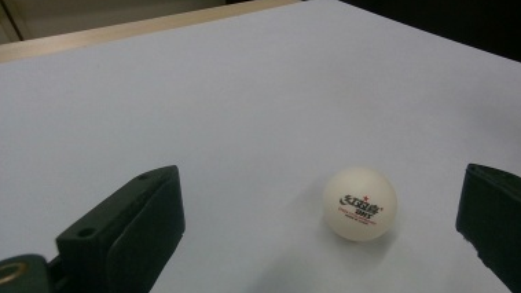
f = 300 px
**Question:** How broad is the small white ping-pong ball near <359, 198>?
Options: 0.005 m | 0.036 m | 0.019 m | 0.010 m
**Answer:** 0.036 m

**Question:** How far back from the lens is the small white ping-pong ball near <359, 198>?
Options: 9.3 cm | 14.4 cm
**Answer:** 14.4 cm

